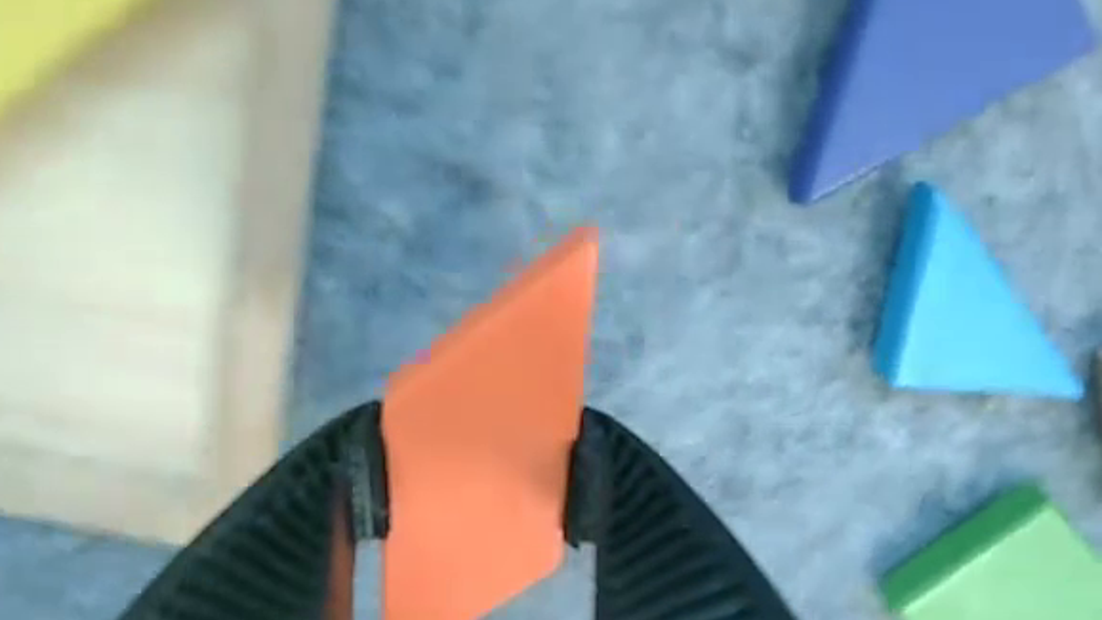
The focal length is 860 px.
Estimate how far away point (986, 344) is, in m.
0.142
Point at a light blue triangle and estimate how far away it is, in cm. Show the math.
Position in the image: (967, 319)
Endpoints: (882, 374), (1009, 284)
Size in the image = sqrt((1009 - 882)^2 + (374 - 284)^2) = 156 px
Physical size: about 2.4 cm
Depth = focal length * physical size / size in the image = 860 * 2.4 / 156 = 13.2 cm
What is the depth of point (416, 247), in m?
0.148
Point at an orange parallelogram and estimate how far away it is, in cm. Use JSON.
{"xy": [483, 434], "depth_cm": 11.5}
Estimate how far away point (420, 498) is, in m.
0.118
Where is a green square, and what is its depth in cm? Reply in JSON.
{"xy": [1005, 588], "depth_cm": 15.8}
